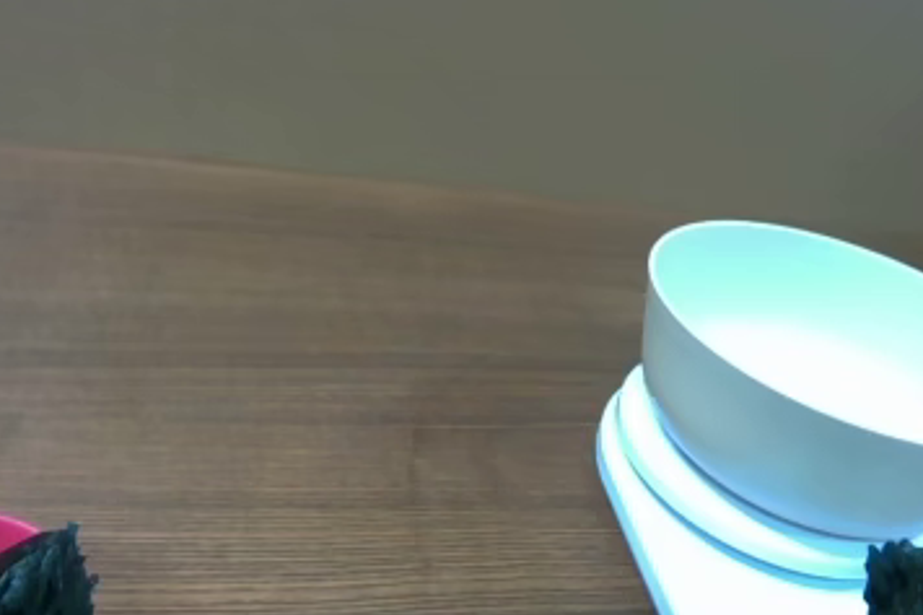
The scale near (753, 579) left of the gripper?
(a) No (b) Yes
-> a
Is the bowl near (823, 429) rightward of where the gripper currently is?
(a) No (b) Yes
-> b
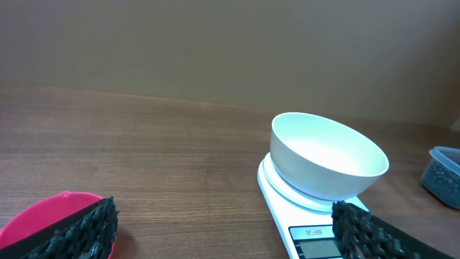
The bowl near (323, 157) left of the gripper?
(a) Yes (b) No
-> b
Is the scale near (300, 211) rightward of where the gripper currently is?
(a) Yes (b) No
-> a
